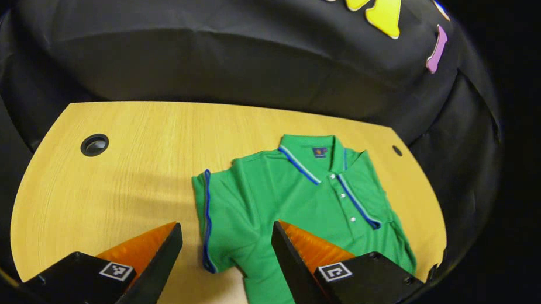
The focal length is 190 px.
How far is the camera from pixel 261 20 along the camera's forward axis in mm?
258

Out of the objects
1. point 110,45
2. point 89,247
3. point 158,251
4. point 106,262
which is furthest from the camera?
point 110,45

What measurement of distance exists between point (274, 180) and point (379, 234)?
230 millimetres

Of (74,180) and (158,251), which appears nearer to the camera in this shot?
(158,251)

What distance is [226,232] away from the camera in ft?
0.652

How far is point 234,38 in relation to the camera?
275 mm

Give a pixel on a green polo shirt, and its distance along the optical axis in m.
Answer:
(303, 212), 0.259 m

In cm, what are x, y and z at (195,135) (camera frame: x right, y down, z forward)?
(-12.5, -3.2, 29.5)

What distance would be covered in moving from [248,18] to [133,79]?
0.259 m

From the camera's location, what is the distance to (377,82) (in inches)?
17.78

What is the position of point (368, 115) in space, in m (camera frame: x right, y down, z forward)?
(0.343, -0.137, 0.574)

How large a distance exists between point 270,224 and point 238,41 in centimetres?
34.7

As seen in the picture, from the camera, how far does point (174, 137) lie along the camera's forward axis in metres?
0.274

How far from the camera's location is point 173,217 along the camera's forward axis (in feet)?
0.609

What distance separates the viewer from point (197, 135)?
11.66 inches

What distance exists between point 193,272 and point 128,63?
39.7 cm

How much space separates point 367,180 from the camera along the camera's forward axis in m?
0.354

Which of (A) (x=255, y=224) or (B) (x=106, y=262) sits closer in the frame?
(B) (x=106, y=262)

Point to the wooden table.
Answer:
(123, 183)
